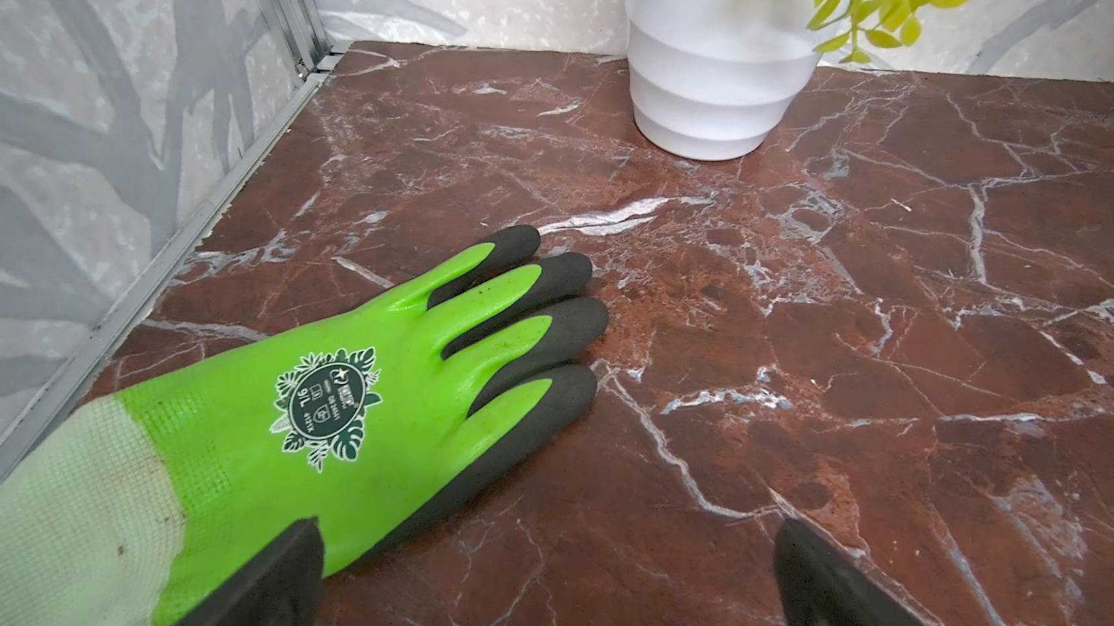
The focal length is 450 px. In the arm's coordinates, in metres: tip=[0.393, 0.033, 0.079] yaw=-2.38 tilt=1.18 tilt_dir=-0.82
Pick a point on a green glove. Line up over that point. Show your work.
Green glove: pixel (358, 420)
Spot straight below the gripper: (549, 601)
Offset right in the picture ≈ -0.071 m
Offset up in the picture ≈ 0.051 m
Picture right, in the arm's axes = (cos(yaw), sin(yaw)) = (cos(-2.38), sin(-2.38)) = (-0.724, -0.690)
Picture up, in the arm's axes = (-sin(yaw), cos(yaw)) = (0.690, -0.724)
Move = offset right · picture right + offset up · picture up = -0.071 · (-0.724, -0.690) + 0.051 · (0.690, -0.724) = (0.087, 0.012) m
Goal = tip + move = (0.393, 0.033) + (0.087, 0.012) = (0.480, 0.045) m
Length of the move = √(0.087² + 0.012²) = 0.088 m
Lined up before the move (within 0.02 m)? 0.088 ≥ 0.02, so no
